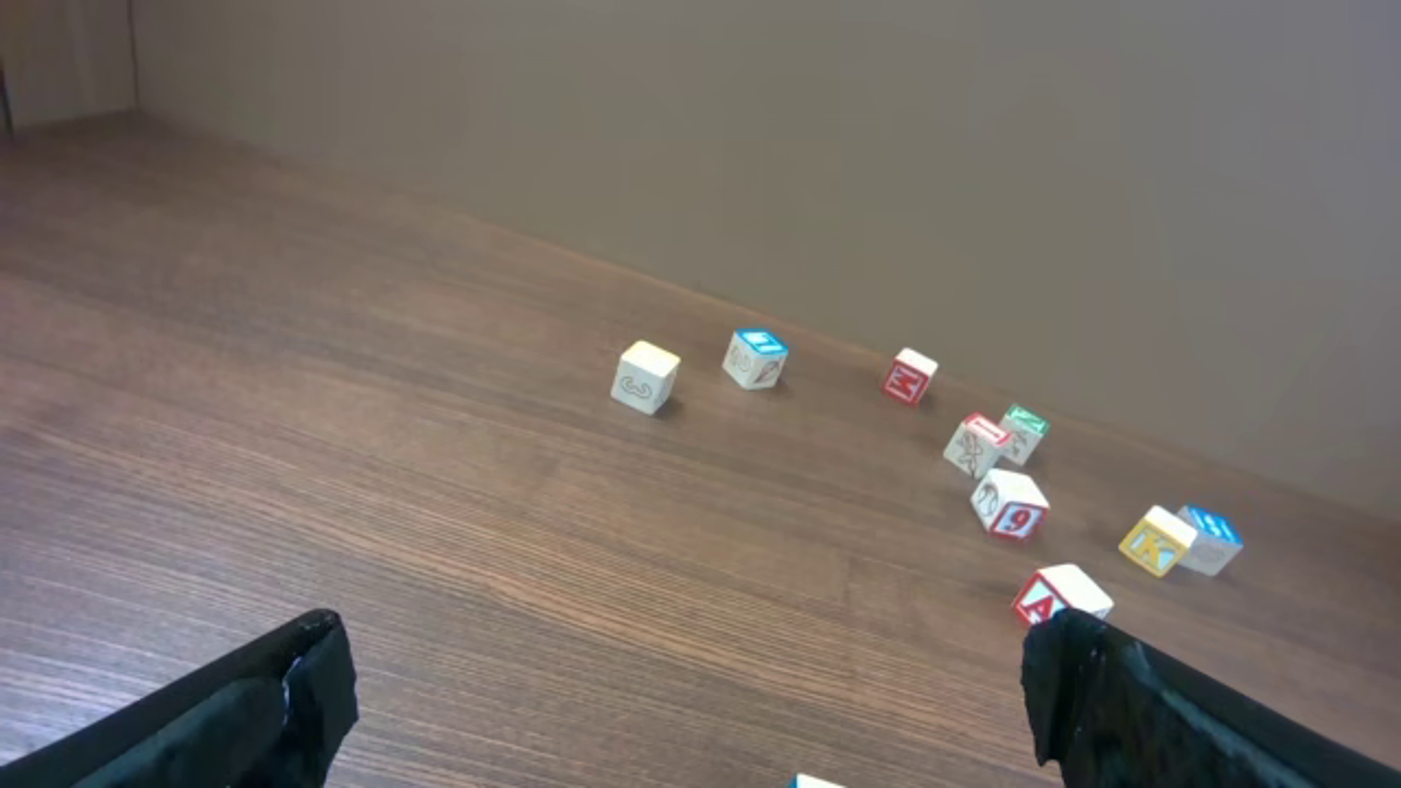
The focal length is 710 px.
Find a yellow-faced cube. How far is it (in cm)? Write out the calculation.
Pixel: (1154, 546)
Endpoints: (1139, 564), (1178, 519)
Apparent size = sqrt((1178 - 1139)**2 + (564 - 519)**2) = 60 px
Real size ~ 3.7 cm
Depth = focal length * real size / apparent size = 710 * 3.7 / 60 = 43.8 cm
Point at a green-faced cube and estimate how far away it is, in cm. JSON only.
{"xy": [1029, 427], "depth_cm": 51.8}
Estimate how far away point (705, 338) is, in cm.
54.9
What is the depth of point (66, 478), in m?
0.279
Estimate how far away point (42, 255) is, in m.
0.397
